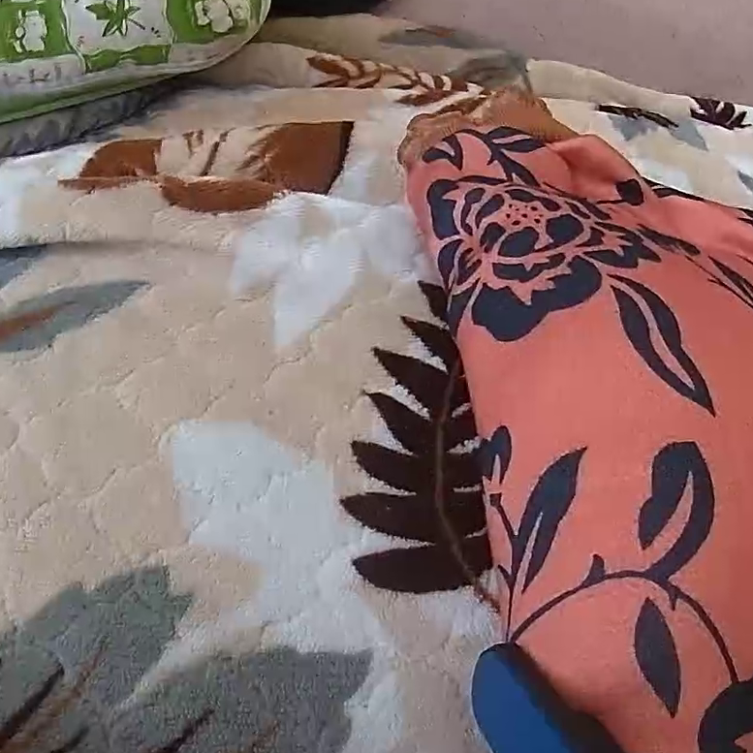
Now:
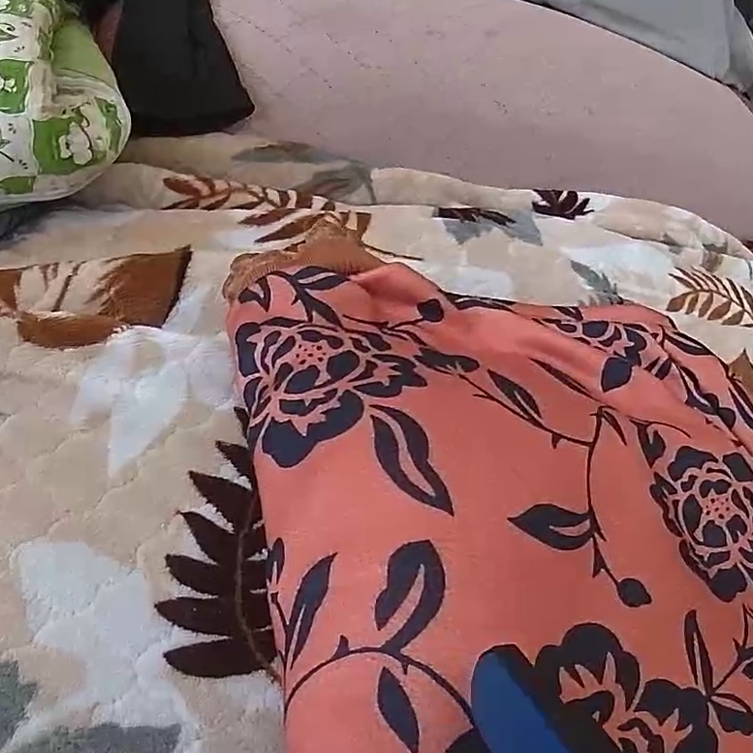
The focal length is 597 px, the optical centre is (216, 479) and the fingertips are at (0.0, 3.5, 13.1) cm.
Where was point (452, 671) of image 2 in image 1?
[719, 610]
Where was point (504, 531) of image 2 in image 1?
out of view
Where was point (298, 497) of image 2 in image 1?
[523, 378]
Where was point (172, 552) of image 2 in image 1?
[359, 439]
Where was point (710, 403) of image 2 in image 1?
out of view
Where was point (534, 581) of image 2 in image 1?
out of view
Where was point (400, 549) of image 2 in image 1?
[664, 449]
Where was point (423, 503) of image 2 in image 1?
[682, 396]
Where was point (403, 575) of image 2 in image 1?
[669, 483]
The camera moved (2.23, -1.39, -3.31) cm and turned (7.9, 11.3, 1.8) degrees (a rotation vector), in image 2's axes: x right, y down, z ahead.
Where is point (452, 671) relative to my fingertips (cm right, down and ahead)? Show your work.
In image 1: (719, 610)
Lens distortion: too large to triangulate
Depth: about 12.2 cm
Right of the camera: about 5.3 cm
Down from the camera: about 4.3 cm
Offset = (right, down, depth) - fingertips = (5.3, 4.3, 12.2) - (0.0, 3.5, 13.1) = (5.3, 0.8, -0.9) cm
Between the fingers? no
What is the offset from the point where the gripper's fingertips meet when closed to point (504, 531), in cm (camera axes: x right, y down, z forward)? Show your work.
In image 1: out of view, so can't triangulate
Depth: about 14.3 cm
Right of the camera: about 7.6 cm
Down from the camera: about 1.4 cm
Offset = (right, down, depth) - fingertips = (7.6, 1.4, 14.3) - (0.0, 3.5, 13.1) = (7.6, -2.1, 1.2) cm
Between the fingers? no
